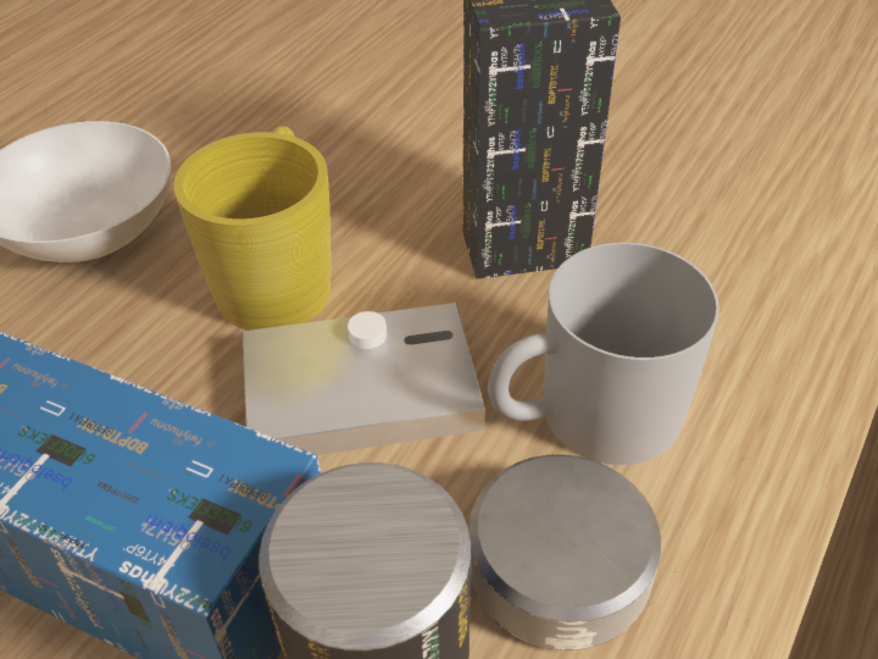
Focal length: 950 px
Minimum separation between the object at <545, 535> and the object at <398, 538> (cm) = 1.6
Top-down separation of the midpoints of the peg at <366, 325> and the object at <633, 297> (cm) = 13.8
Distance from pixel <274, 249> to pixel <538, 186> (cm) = 15.2
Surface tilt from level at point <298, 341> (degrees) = 0
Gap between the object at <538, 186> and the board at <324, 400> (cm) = 3.9
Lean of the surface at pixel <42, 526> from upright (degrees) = 90
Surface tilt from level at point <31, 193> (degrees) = 46
